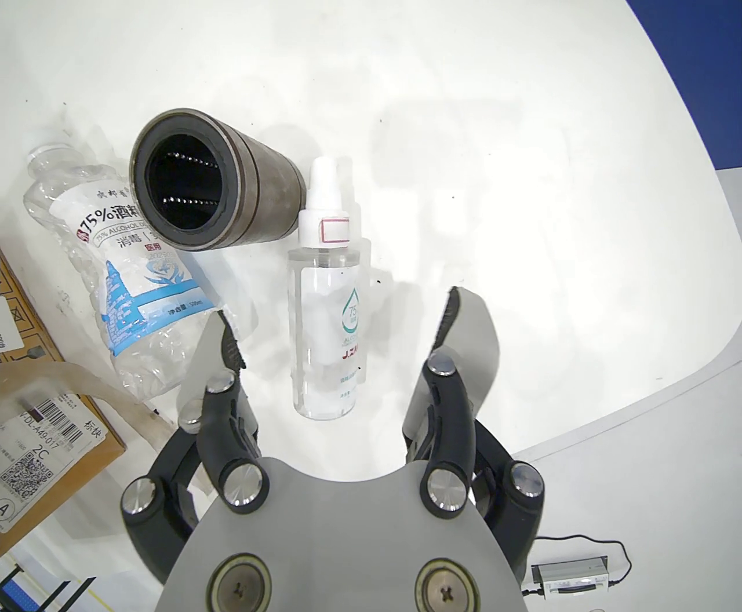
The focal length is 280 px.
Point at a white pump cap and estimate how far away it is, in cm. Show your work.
Location: (323, 222)
Edges: (324, 157), (324, 248)
Span in the image = 248 − 157 = 91 px
Real span ≈ 4.3 cm
Distance = focal length × real span ÷ span in the image = 280 × 4.3 ÷ 91 = 13.2 cm
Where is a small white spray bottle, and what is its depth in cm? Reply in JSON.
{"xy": [323, 268], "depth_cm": 11.9}
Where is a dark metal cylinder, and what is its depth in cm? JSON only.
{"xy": [207, 185], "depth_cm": 13.7}
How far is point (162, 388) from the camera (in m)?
0.153
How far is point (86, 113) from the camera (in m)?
0.180
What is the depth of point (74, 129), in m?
0.185
